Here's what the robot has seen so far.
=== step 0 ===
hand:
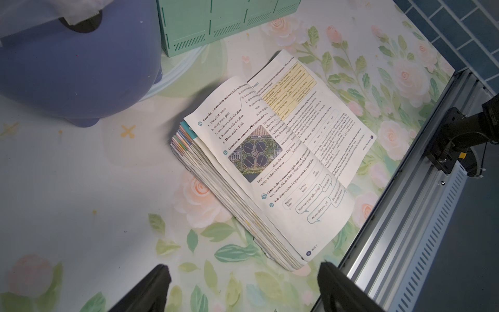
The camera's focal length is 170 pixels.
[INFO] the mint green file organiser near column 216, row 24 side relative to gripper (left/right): left
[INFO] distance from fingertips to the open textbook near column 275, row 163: 6.4 inches
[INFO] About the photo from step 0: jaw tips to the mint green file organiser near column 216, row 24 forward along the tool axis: 11.4 inches
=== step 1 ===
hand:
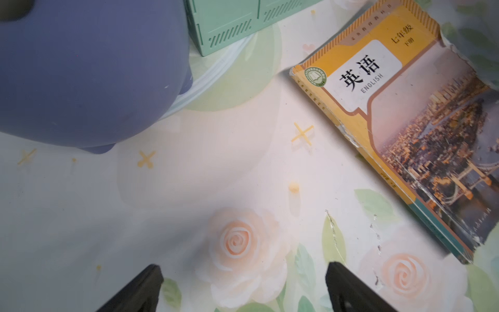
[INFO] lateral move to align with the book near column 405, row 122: right: 7.3 inches
